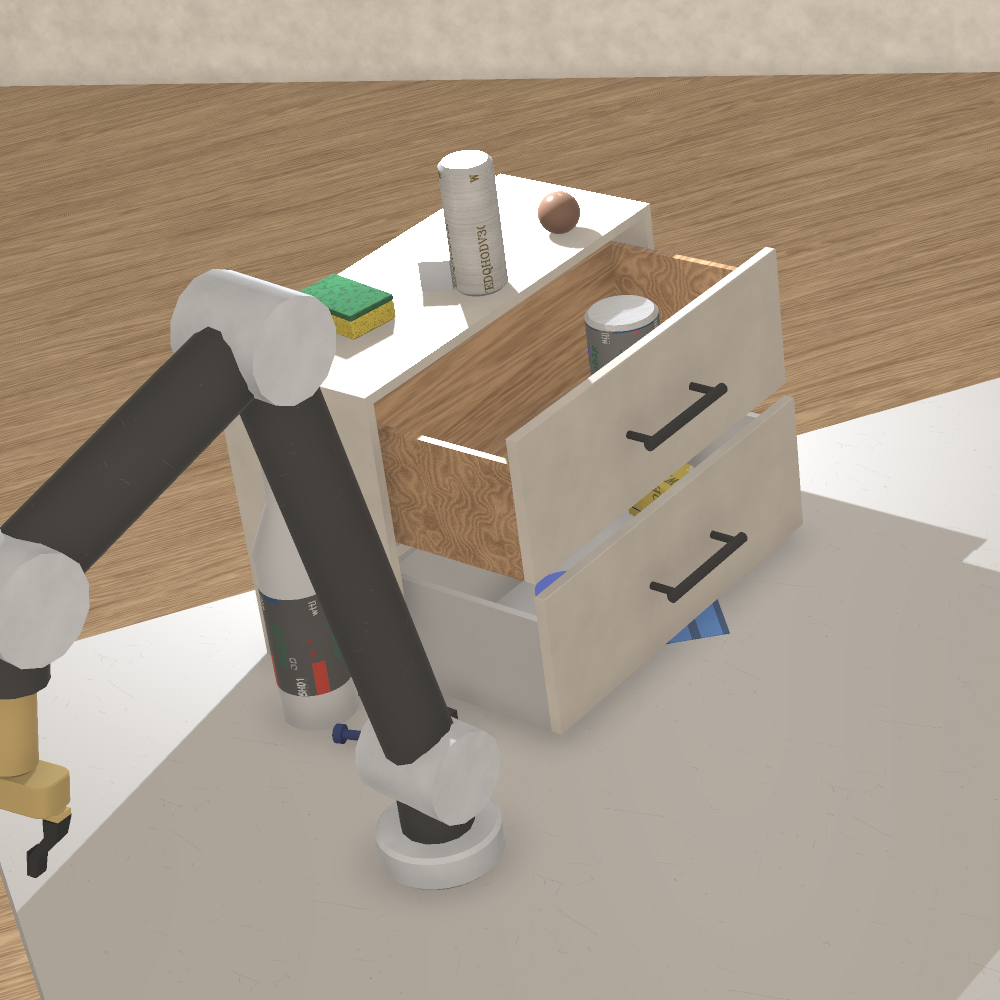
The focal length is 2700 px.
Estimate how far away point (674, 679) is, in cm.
261.5
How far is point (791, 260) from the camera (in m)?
5.047
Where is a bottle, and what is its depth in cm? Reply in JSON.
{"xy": [298, 630], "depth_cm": 255.3}
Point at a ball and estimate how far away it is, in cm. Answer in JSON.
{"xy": [558, 212], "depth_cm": 268.8}
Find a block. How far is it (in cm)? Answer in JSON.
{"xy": [435, 269], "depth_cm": 262.5}
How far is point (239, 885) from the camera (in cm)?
241.6
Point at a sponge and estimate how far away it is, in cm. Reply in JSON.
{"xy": [353, 304], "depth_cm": 257.1}
